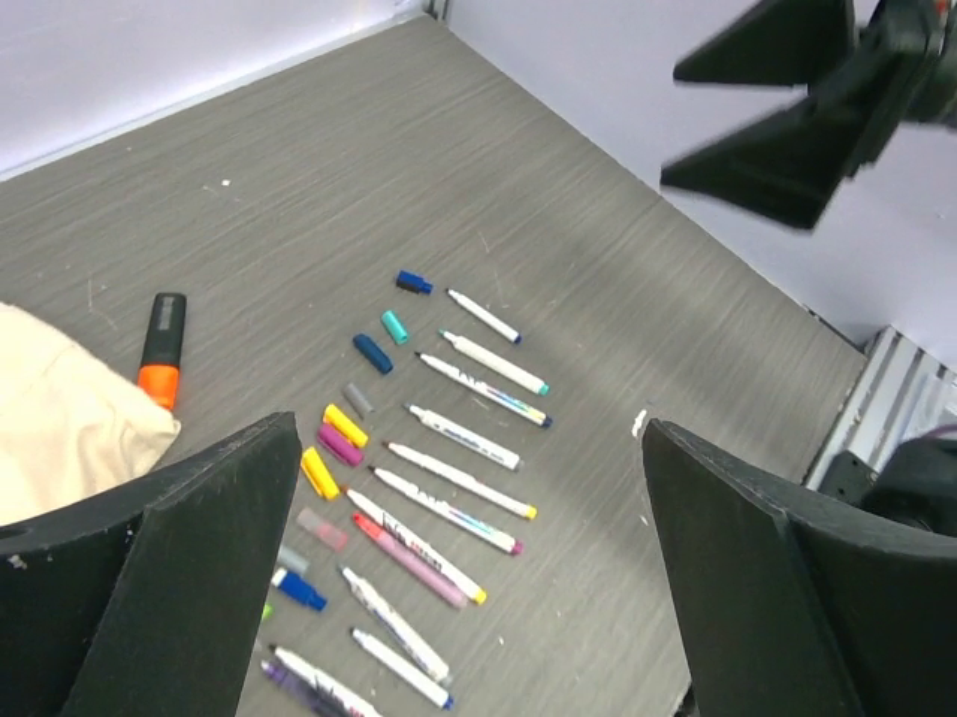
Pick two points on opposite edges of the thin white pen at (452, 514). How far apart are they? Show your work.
Real size: about 13.2 cm
Edges: (371, 470), (521, 551)
Apparent size = sqrt((521 - 371)^2 + (551 - 470)^2) = 170 px
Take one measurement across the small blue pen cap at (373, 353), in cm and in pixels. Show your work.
Real size: about 4.4 cm
Edges: (356, 335), (389, 371)
Apparent size = sqrt((389 - 356)^2 + (371 - 335)^2) = 49 px
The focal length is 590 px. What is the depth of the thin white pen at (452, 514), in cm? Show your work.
Depth = focal length * real size / apparent size = 590 * 13.2 / 170 = 45.8 cm
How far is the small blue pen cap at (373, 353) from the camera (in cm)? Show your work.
Depth = focal length * real size / apparent size = 590 * 4.4 / 49 = 53.0 cm
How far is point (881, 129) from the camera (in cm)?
24.3
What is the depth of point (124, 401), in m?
0.395
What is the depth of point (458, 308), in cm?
56.0
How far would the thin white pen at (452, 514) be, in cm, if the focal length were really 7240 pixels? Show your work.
Depth = focal length * real size / apparent size = 7240 * 13.2 / 170 = 562.2 cm
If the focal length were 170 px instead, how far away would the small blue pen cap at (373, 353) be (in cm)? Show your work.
Depth = focal length * real size / apparent size = 170 * 4.4 / 49 = 15.3 cm
